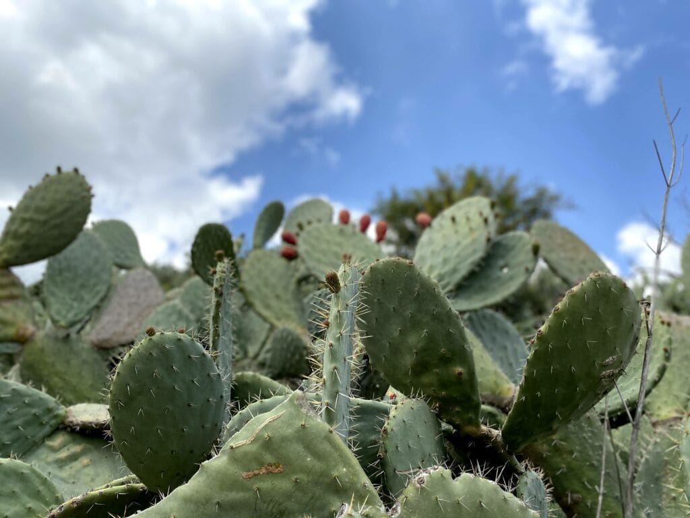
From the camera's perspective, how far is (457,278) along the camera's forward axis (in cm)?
280

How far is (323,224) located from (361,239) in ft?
0.72

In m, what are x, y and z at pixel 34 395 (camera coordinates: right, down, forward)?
(-0.89, 0.39, 1.73)

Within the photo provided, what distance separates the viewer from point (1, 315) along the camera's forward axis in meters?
2.81

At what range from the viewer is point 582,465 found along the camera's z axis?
5.07 ft

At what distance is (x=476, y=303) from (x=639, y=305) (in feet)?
4.93

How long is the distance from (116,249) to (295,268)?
64.8 inches

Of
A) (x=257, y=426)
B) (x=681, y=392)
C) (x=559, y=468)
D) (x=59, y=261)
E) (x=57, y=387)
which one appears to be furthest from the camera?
(x=59, y=261)

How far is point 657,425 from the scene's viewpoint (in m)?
2.06

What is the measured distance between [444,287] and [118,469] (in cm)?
163

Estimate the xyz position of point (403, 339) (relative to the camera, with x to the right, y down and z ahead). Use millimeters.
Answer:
(130, 177, 1334)

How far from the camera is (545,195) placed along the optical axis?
17.1 metres

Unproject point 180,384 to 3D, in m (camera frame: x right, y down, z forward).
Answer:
(-0.32, 0.24, 1.17)

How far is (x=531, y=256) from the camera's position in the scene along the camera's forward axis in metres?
2.84

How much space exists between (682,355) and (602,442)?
38.8 inches

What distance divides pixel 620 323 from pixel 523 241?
1.69 m

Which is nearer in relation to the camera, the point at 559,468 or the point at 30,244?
the point at 559,468

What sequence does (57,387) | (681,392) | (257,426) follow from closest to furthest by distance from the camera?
1. (257,426)
2. (681,392)
3. (57,387)

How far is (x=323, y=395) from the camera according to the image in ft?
3.41

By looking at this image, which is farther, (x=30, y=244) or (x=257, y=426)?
(x=30, y=244)

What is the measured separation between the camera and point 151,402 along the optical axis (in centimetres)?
115

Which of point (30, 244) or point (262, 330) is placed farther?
point (262, 330)

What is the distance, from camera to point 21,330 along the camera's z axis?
2803 mm
